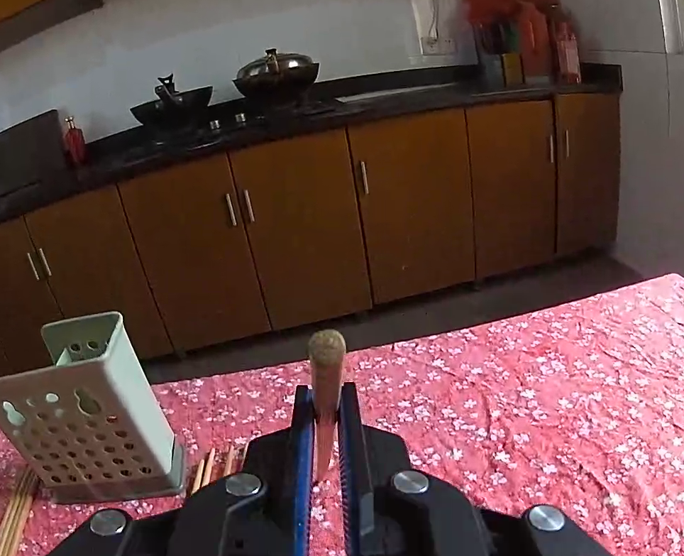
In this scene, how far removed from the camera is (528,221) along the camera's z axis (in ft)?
5.250

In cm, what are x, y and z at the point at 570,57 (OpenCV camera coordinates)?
(92.2, -88.2, 142.2)

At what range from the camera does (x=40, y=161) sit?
1.580 meters

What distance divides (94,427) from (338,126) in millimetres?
1229

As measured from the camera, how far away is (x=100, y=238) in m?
1.315

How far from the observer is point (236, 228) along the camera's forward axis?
1408 mm

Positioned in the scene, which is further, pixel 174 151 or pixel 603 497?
pixel 174 151

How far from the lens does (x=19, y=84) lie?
4.845ft

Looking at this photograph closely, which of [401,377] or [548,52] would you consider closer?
[401,377]

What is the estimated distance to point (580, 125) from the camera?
1463mm

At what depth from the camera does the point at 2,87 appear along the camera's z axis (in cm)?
145.6

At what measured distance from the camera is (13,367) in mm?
1432

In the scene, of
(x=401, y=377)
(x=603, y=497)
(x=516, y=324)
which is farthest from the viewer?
(x=516, y=324)

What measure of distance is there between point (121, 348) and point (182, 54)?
5.773 ft

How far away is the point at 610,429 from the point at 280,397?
0.992 feet

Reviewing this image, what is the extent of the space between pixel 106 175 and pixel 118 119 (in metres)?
0.601

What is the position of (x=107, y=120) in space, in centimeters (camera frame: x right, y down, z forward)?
(-102.8, -70.5, 165.0)

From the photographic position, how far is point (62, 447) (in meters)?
0.267

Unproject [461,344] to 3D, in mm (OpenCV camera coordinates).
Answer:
(124, 69, 441)

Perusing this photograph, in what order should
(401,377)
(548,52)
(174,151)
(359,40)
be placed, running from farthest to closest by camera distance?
(359,40), (548,52), (174,151), (401,377)

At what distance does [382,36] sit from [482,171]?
0.804 m

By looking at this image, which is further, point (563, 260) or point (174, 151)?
point (563, 260)

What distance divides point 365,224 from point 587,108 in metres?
1.016
